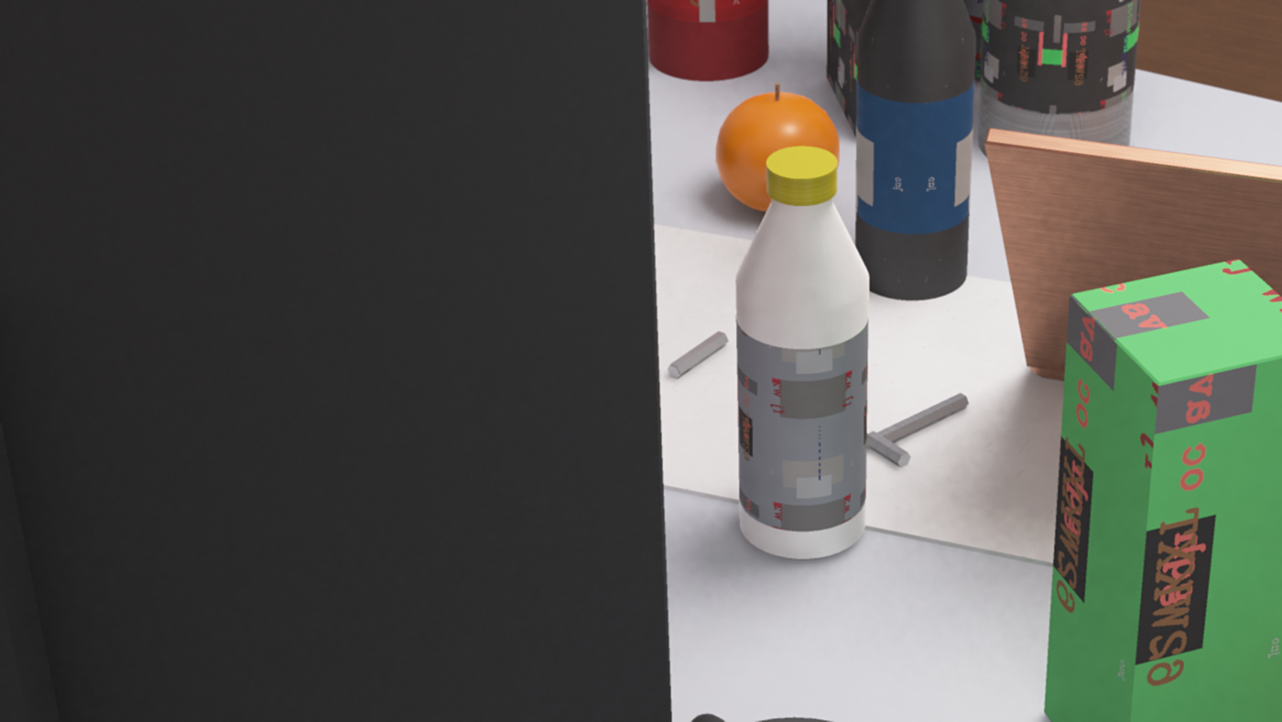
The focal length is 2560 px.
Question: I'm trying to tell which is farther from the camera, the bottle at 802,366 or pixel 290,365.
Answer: bottle at 802,366

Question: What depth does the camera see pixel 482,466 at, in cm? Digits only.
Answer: 84.8

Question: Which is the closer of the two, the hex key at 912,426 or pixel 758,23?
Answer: hex key at 912,426

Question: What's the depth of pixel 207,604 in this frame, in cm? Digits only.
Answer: 89.4

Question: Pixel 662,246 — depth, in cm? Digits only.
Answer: 140.5

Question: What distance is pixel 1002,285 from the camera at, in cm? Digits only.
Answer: 135.6

